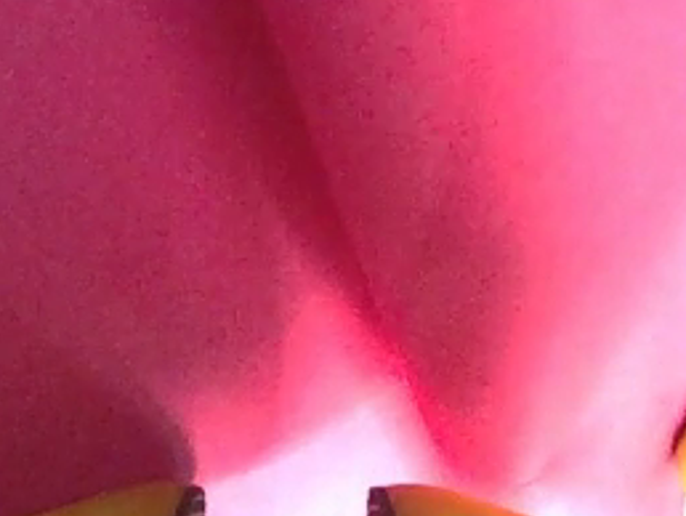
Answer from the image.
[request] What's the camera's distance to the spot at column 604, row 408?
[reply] Along the camera's viewing axis, the spot at column 604, row 408 is 10.6 cm out.
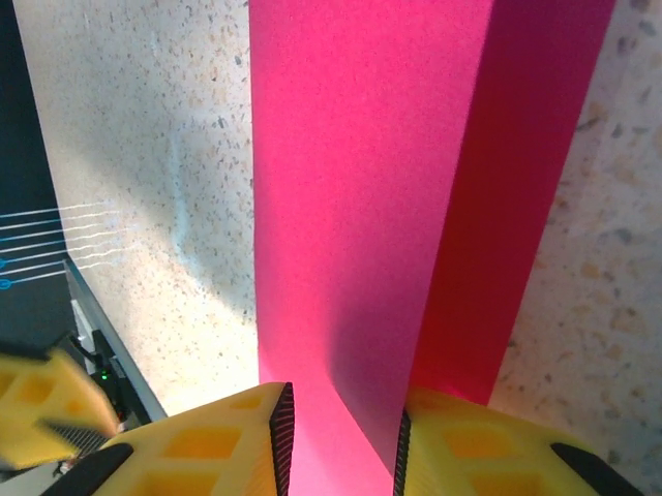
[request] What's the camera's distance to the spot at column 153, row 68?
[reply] Along the camera's viewing axis, the spot at column 153, row 68 is 19.8 cm out.
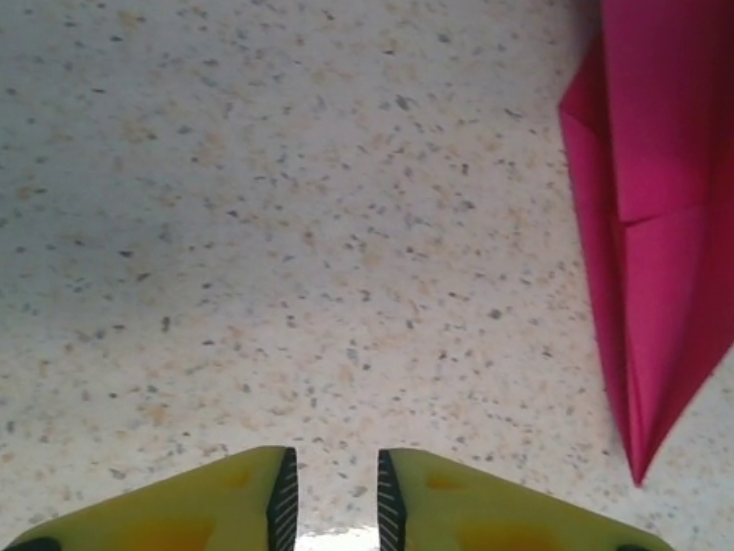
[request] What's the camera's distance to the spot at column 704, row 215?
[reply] Along the camera's viewing axis, the spot at column 704, row 215 is 21.6 cm out.
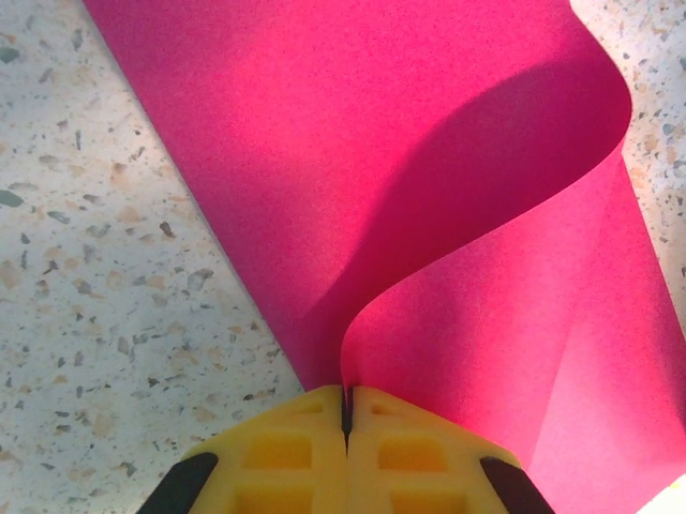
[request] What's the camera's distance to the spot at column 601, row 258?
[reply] Along the camera's viewing axis, the spot at column 601, row 258 is 10.5 cm out.
